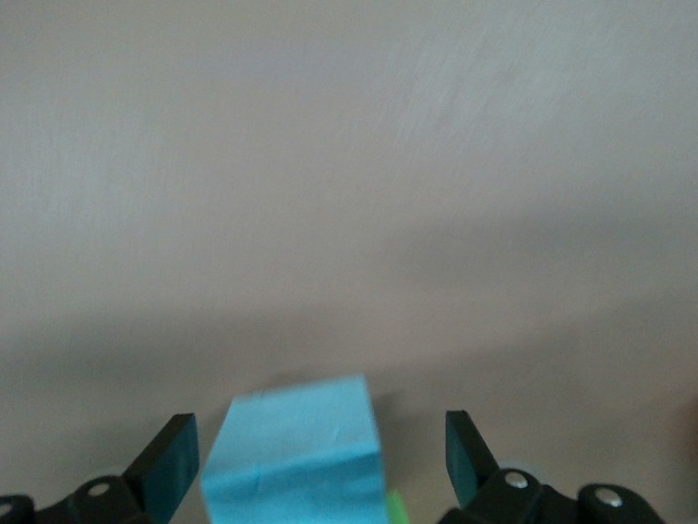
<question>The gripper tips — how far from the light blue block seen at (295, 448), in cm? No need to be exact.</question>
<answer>3</answer>
